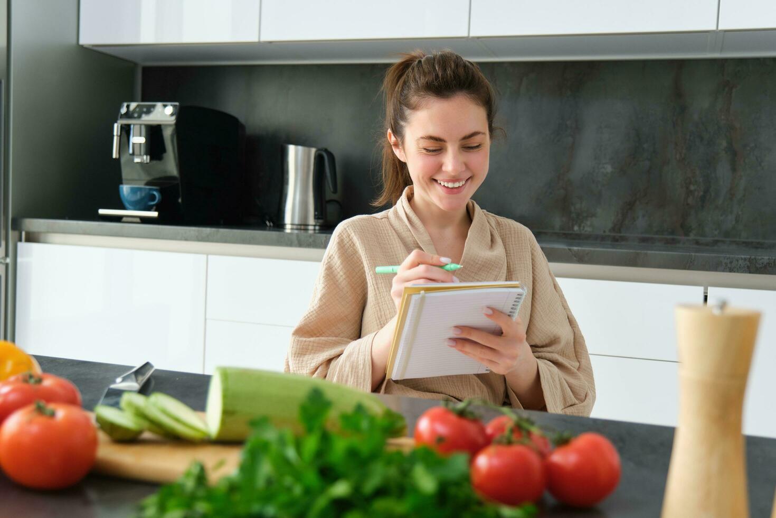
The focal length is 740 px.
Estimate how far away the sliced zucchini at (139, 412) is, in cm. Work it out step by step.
Endpoints: (122, 394), (170, 436)
Real size ~ 6.5 cm
Size in the image = sqrt((170 - 122)**2 + (436 - 394)**2) = 64 px
Distance = focal length * real size / size in the image = 740 * 6.5 / 64 = 75.2 cm
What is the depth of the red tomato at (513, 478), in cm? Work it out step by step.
Endpoints: (470, 474), (546, 474)
Real size ~ 6.0 cm
Size in the image = 546 - 470 = 76 px
Distance = focal length * real size / size in the image = 740 * 6.0 / 76 = 58.4 cm
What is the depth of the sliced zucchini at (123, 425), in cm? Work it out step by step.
Endpoints: (94, 408), (145, 431)
Real size ~ 5.6 cm
Size in the image = sqrt((145 - 94)**2 + (431 - 408)**2) = 56 px
Distance = focal length * real size / size in the image = 740 * 5.6 / 56 = 74.0 cm
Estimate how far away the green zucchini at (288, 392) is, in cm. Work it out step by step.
Endpoints: (205, 405), (385, 405)
Real size ~ 17.9 cm
Size in the image = 385 - 205 = 180 px
Distance = focal length * real size / size in the image = 740 * 17.9 / 180 = 73.6 cm
